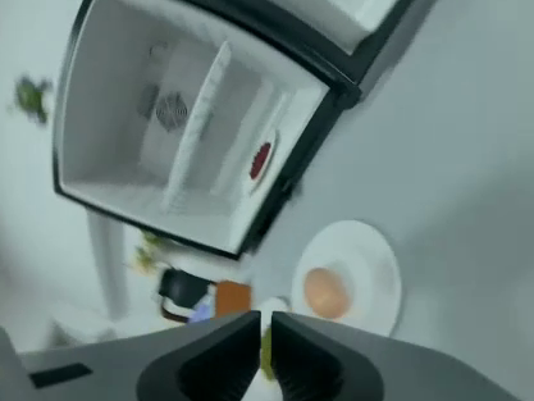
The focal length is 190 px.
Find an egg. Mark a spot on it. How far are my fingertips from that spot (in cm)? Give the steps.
Where the fingertips would meet: at (258, 311), depth: about 10.7 cm
Egg: at (327, 297), depth: about 16.8 cm
Forward = object depth - fingertip depth = 16.8 - 10.7 = 6.1 cm
Right of the fingertips: about 6.0 cm
Down from the fingertips: about 1.8 cm
Total distance = sqrt(forward^2 + right^2 + down^2) = sqrt(6.1^2 + 6.0^2 + 1.8^2) = 8.7 cm
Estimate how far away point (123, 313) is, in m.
1.621
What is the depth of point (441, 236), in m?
0.121
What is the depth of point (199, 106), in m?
0.298
